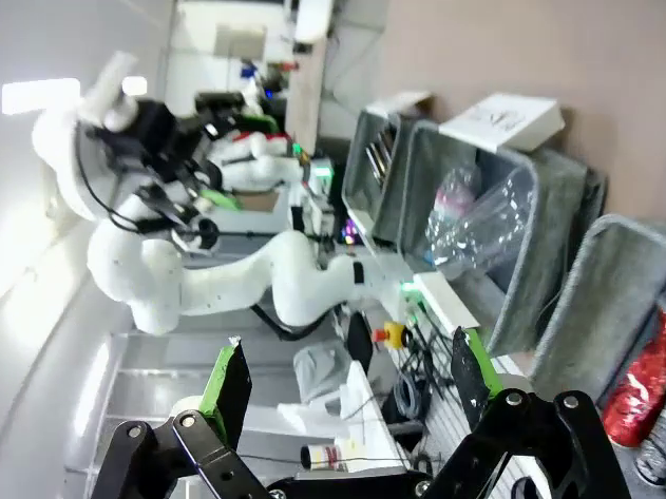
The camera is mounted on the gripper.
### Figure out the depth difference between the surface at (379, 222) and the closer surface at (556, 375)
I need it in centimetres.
31.6 cm

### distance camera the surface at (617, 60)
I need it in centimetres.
23.9 cm

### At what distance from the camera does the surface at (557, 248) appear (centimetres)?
30.9 cm

